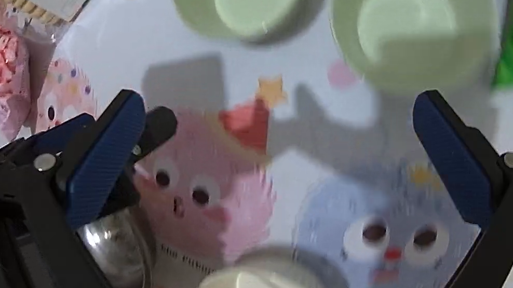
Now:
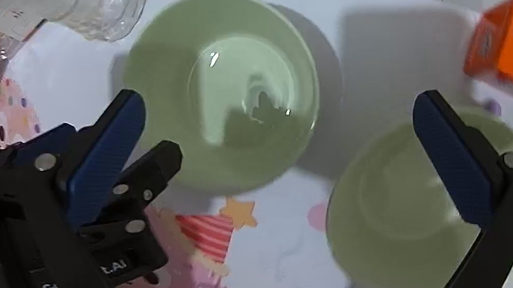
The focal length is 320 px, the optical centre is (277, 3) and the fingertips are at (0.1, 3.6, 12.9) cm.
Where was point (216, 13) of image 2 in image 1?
out of view
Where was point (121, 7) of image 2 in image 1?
out of view
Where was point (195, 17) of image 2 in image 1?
out of view
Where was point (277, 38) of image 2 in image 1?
out of view
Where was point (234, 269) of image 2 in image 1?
[276, 155]
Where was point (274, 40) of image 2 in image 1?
out of view
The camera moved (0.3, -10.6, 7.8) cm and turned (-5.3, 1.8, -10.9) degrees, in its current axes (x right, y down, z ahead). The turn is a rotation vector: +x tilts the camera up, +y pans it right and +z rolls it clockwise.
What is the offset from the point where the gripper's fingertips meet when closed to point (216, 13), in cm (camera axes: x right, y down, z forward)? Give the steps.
Same point in image 1: out of view, so can't triangulate
Depth by eye ≈ 20.4 cm
Right of the camera = (x - centre x) × depth / focal length = (216 - 277) × 20.4 / 320 = -3.9 cm
Down from the camera = (y - centre y) × depth / focal length = (13 - 3) × 20.4 / 320 = 0.6 cm
From the fingertips = (right, down, depth) - fingertips = (-3.9, 0.6, 20.4) - (0.1, 3.6, 12.9) = (-4.0, -3.0, 7.5) cm
Between the fingers? no
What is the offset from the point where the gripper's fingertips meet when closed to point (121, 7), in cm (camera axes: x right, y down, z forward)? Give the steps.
Same point in image 1: out of view, so can't triangulate
Depth by eye ≈ 23.8 cm
Right of the camera ≈ -12.6 cm
Down from the camera ≈ 0.3 cm
From the fingertips = (right, down, depth) - fingertips = (-12.6, 0.3, 23.8) - (0.1, 3.6, 12.9) = (-12.7, -3.3, 10.9) cm
Between the fingers? no
